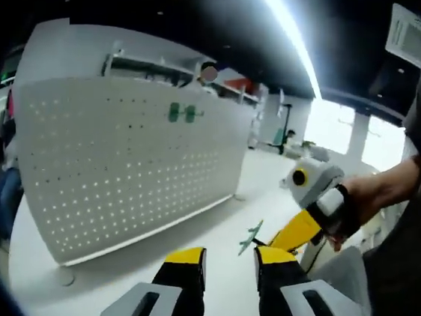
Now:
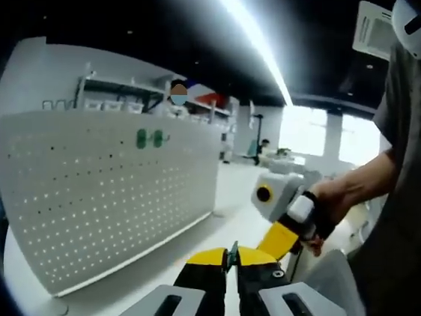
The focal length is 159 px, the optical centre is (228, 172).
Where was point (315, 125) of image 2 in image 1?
[342, 122]
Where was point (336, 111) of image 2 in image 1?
[364, 111]
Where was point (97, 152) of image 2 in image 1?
[126, 121]
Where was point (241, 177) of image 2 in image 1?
[266, 163]
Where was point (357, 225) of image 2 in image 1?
[371, 231]
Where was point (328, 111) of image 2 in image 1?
[356, 110]
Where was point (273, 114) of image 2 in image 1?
[301, 106]
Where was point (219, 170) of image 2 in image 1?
[246, 154]
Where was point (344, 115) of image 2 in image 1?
[372, 117]
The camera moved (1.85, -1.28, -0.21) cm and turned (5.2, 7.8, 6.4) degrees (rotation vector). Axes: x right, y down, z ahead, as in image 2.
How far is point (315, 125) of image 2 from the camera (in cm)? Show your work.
Match in image 1: (342, 122)
Lens distortion: too large to triangulate
Estimated depth ≈ 442.4 cm
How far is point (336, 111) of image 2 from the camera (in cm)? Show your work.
Match in image 1: (364, 111)
Lens distortion: too large to triangulate
Estimated depth ≈ 396.2 cm
